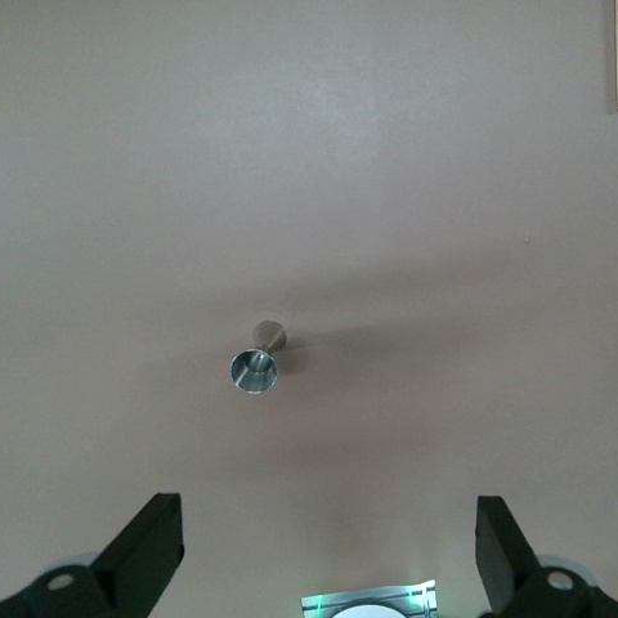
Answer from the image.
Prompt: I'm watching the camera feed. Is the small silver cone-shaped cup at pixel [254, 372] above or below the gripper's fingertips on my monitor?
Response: above

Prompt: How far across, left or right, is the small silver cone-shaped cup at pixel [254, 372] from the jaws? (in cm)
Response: left by 11.0 cm

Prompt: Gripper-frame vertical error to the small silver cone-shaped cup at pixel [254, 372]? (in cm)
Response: down by 3.5 cm

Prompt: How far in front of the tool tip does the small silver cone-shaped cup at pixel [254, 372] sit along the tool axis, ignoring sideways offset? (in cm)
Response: about 38.0 cm

